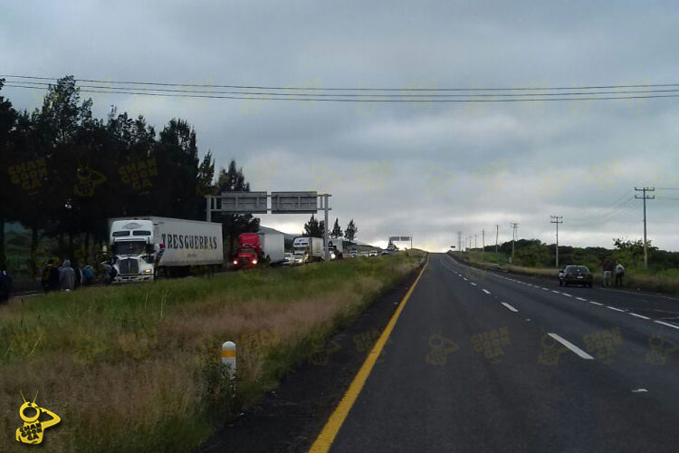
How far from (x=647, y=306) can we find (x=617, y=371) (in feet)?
52.6

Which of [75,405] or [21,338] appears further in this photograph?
[21,338]

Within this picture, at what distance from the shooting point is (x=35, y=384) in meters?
6.98

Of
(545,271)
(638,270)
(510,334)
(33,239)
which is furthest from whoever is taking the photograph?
(545,271)

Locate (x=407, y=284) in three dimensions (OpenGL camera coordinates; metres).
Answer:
(4.70, -3.96, -40.19)

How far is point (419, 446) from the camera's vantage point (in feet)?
18.3

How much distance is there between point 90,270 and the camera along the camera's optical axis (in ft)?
98.9

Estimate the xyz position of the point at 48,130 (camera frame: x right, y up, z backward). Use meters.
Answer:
(-23.70, 7.78, -47.56)

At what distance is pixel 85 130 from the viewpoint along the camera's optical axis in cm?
4809

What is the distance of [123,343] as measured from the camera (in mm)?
9438

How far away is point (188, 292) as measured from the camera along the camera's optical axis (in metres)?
18.4

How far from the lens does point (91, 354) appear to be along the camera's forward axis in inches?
339

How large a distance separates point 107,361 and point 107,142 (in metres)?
45.8

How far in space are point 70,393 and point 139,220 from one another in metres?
29.6

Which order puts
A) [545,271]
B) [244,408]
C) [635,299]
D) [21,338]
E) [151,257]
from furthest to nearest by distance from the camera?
[545,271] > [151,257] > [635,299] > [21,338] > [244,408]

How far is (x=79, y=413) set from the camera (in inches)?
222

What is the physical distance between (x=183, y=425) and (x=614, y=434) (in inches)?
169

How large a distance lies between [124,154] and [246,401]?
48549 mm

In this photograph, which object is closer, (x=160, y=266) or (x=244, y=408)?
(x=244, y=408)

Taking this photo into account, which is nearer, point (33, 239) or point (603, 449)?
point (603, 449)

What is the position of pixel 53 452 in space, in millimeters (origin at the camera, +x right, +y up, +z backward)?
(-2357, -1864, -4820)

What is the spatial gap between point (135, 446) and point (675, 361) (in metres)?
9.26

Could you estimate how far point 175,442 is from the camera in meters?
5.37
